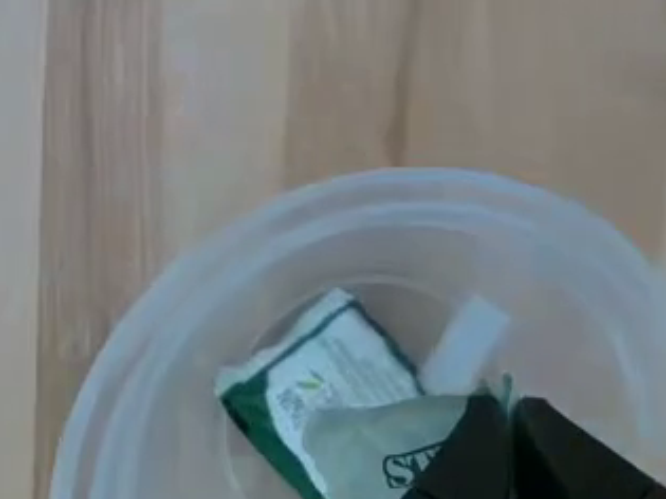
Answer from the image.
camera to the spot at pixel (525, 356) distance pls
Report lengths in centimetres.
I'd estimate 15.5 cm.

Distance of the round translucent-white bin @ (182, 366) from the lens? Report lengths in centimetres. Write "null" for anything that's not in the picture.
Its depth is about 14.8 cm.

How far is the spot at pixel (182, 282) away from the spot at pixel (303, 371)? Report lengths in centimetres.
About 3.1 cm apart.

